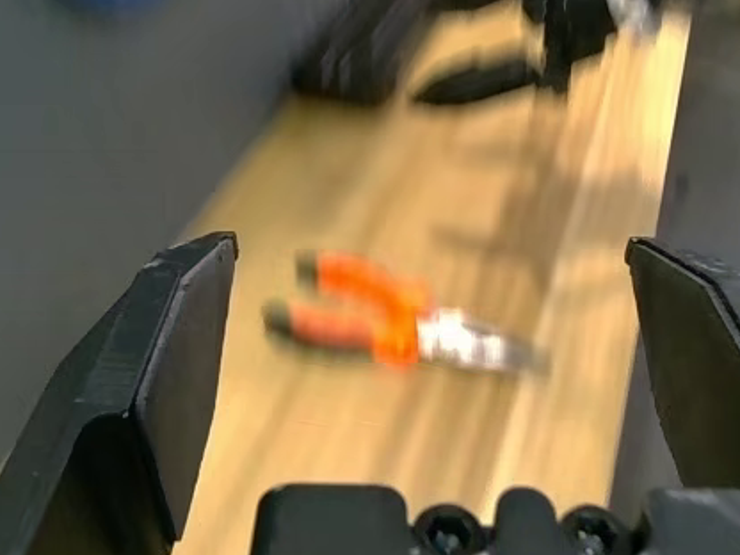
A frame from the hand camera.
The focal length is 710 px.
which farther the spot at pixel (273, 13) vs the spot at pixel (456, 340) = the spot at pixel (273, 13)
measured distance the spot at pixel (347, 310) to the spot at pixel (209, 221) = 5.1 inches
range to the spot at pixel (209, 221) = 19.0 inches
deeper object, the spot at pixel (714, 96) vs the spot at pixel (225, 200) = the spot at pixel (714, 96)
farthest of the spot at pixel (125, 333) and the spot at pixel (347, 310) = the spot at pixel (347, 310)
